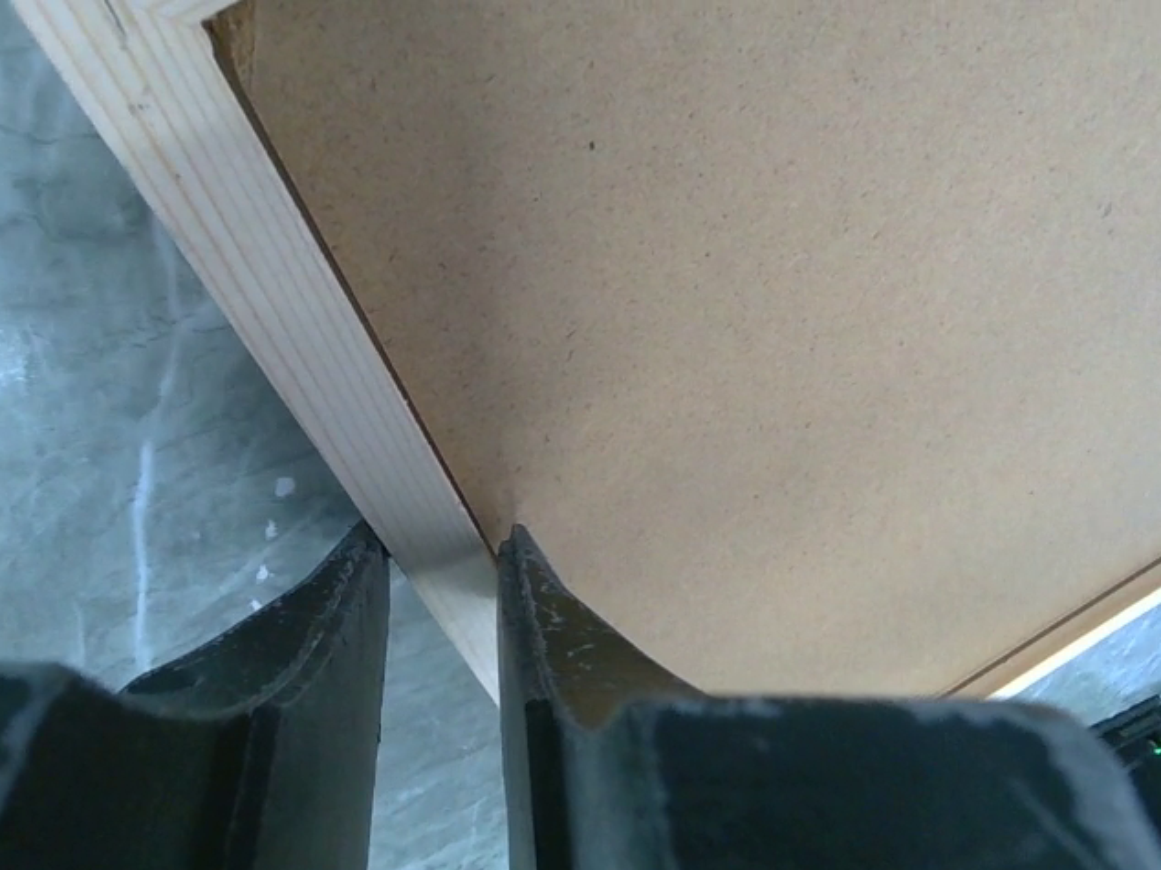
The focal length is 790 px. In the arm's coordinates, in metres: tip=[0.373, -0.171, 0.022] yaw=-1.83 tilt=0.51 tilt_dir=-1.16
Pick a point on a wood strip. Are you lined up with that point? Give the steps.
Wood strip: pixel (292, 312)
Going straight down, the gripper lands at: (448, 537)
Error right in the image ~ -0.025 m
Error up in the image ~ 0.051 m
Image right, in the arm's axes = (cos(yaw), sin(yaw)) = (cos(-1.83), sin(-1.83)) = (-0.256, -0.967)
Image up, in the arm's axes = (-sin(yaw), cos(yaw)) = (0.967, -0.256)
Move = error right * image right + error up * image up = -0.025 * (-0.256, -0.967) + 0.051 * (0.967, -0.256) = (0.056, 0.011) m
New position = tip + move = (0.373, -0.171) + (0.056, 0.011) = (0.429, -0.160) m
Length of the move = sqrt(0.056**2 + 0.011**2) = 0.057 m
Lined up (within 0.02 m)? 0.057 >= 0.02, so no
